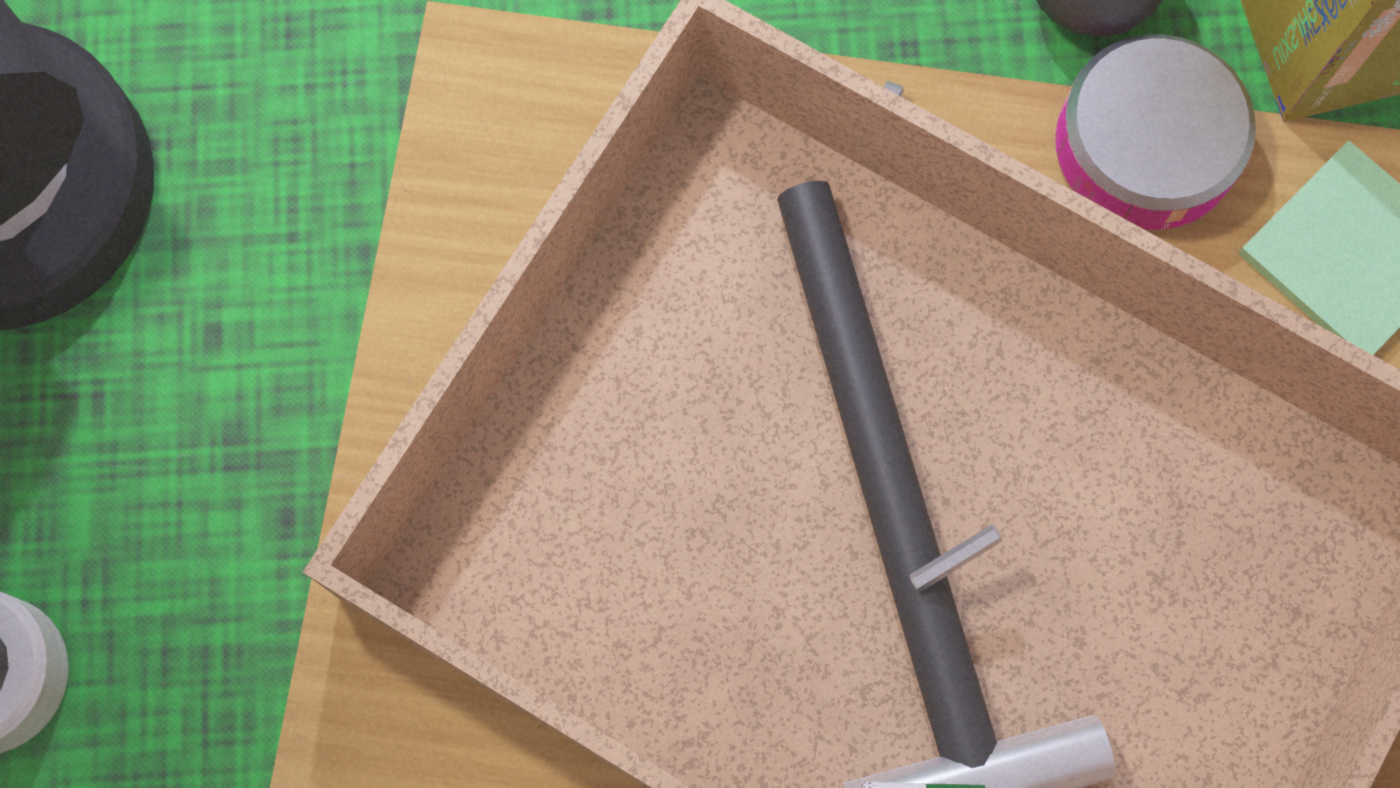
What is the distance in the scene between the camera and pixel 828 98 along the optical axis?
806 mm

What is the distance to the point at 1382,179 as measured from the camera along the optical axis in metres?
0.84

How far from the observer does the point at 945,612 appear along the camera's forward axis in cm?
77.6

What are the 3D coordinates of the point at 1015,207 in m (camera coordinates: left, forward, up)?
(-0.137, 0.799, 0.081)

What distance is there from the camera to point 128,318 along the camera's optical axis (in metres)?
0.84

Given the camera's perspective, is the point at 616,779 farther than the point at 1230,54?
No

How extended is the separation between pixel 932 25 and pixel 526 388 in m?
0.26

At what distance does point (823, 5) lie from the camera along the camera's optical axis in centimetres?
87.7

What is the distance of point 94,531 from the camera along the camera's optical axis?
81.4 centimetres

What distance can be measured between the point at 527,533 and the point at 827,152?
22.4 cm

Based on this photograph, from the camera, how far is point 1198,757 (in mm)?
784

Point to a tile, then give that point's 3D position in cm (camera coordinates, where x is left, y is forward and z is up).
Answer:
(1338, 249), at (-29.0, 83.6, 6.6)

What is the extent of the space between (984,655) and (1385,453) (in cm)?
20.1

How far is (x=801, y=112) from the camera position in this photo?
2.742 ft

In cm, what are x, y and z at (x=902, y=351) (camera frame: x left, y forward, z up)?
(-9.1, 83.0, 1.9)

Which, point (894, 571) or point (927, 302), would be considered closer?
point (894, 571)

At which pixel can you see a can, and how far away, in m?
(1155, 130), 0.822 m

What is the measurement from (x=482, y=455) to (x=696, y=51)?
0.677 feet
